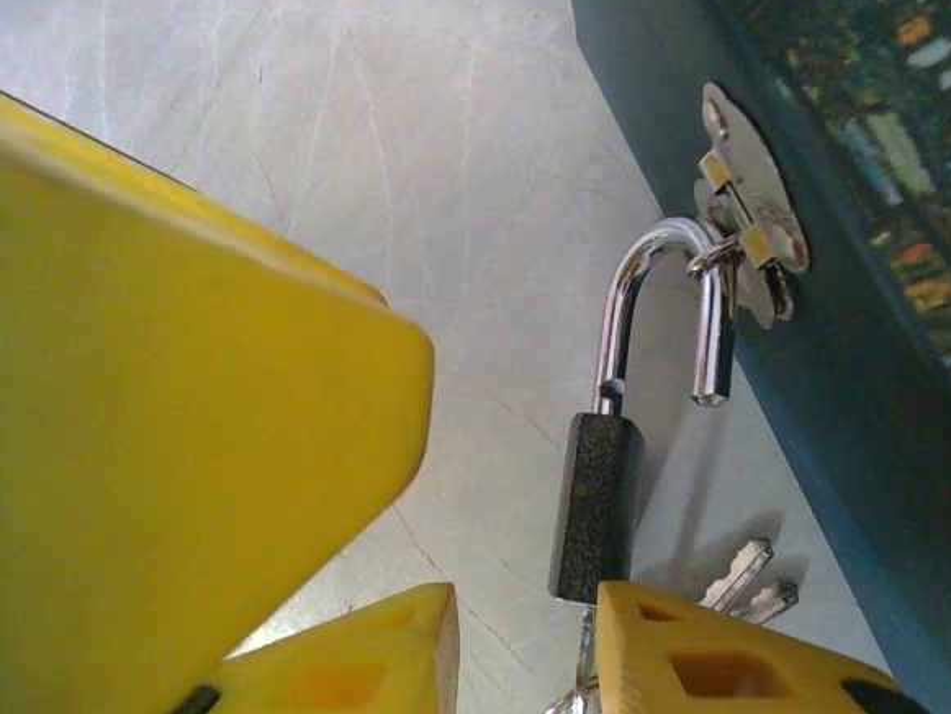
Where along the depth axis is the tin at (917, 228), counting from the camera? Answer: around 0.051 metres
Measured only along the gripper's pointing direction, how far away from the fingertips is the padlock at (593, 506)? Answer: around 0.009 metres
How big is the sideways gap from the hand to the padlock at (593, 506), and which way? Answer: right by 0.010 metres
I'd like to know the vertical offset, gripper frame, from my fingers' line to the tin at (917, 228). Answer: up by 0.061 metres
left or right of the jaws: the tin at (917, 228) Answer: right
Which way in the onboard image, up or down, gets the tool pointing at the padlock at (593, 506)? Answer: up
